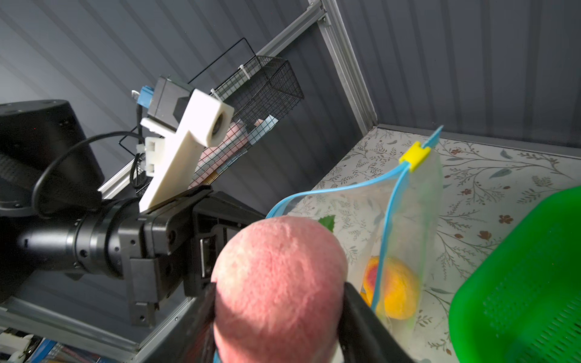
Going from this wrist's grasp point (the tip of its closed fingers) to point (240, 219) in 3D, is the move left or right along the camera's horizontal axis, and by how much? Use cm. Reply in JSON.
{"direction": "left", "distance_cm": 2.9}

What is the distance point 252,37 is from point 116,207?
50.5 centimetres

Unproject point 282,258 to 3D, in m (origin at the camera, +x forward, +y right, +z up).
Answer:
(0.078, 0.000, -0.028)

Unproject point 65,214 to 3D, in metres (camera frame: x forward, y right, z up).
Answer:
(0.139, -0.148, -0.024)

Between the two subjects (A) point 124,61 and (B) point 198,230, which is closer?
(B) point 198,230

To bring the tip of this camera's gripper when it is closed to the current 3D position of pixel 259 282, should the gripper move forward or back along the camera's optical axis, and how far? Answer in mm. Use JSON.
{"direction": "back", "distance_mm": 21}

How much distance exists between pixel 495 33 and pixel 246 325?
1.724 feet

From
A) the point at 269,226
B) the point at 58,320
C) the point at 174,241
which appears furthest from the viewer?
the point at 58,320

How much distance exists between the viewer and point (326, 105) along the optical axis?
64.8 cm

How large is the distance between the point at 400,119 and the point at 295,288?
0.675 m

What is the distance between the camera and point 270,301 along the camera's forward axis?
0.232 feet

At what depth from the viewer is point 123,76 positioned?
436 mm

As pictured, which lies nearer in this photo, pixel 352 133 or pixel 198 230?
pixel 198 230

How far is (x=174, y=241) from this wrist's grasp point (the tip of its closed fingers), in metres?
0.067

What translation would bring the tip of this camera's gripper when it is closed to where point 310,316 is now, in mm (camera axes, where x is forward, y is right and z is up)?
(-25, 9, 6)

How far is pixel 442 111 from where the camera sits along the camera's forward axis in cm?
48.9

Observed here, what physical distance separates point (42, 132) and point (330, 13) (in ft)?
2.084

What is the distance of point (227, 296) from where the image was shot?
74 mm

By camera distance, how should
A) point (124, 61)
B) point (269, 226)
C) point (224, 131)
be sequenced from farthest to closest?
point (124, 61), point (224, 131), point (269, 226)

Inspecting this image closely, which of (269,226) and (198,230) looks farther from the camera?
(198,230)

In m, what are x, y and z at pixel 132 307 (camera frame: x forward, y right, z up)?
(0.111, -0.082, -0.066)

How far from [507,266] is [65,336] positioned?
0.902 metres

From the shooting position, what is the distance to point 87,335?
0.547 metres

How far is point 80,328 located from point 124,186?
0.396 metres

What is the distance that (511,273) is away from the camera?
228 mm

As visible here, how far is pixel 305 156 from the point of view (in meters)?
0.669

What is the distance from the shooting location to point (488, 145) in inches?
16.73
